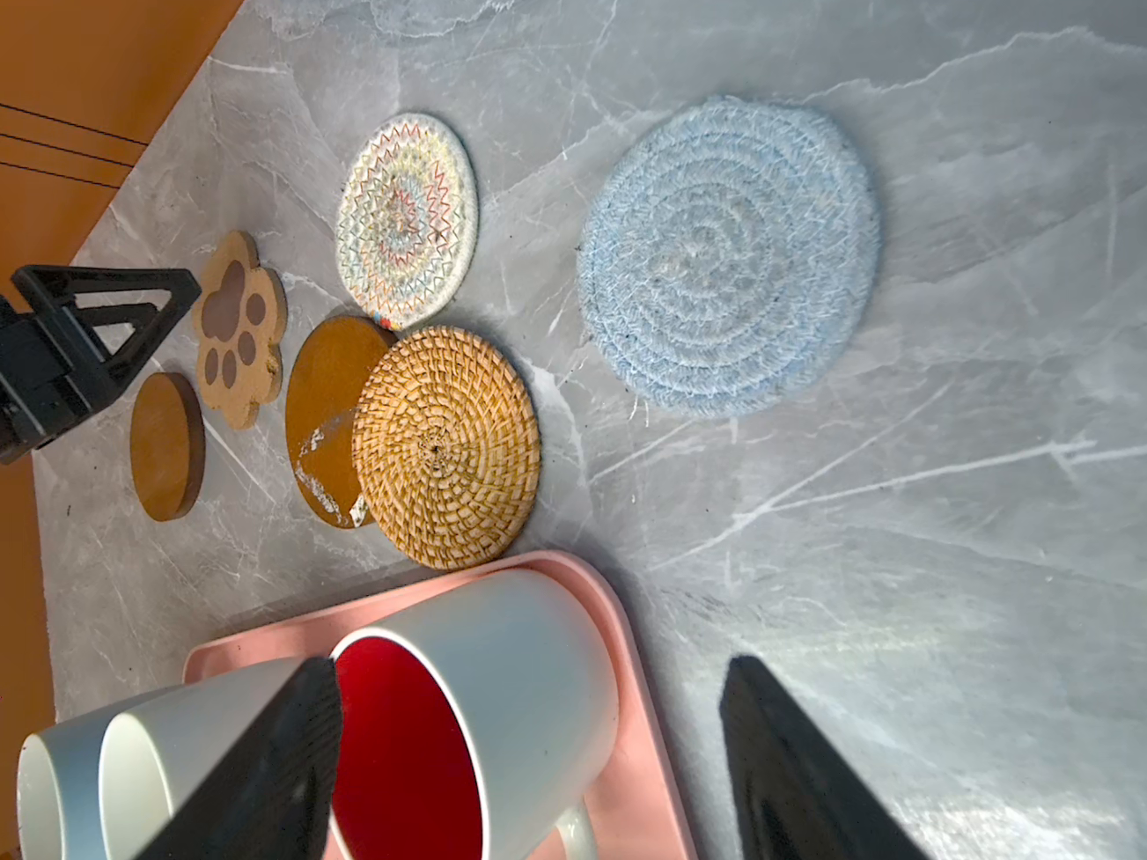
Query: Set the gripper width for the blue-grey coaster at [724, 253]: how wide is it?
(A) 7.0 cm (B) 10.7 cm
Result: B
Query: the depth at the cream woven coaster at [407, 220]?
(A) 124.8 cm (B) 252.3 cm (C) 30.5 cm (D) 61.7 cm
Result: C
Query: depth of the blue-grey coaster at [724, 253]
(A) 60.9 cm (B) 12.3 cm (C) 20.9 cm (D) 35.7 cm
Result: C
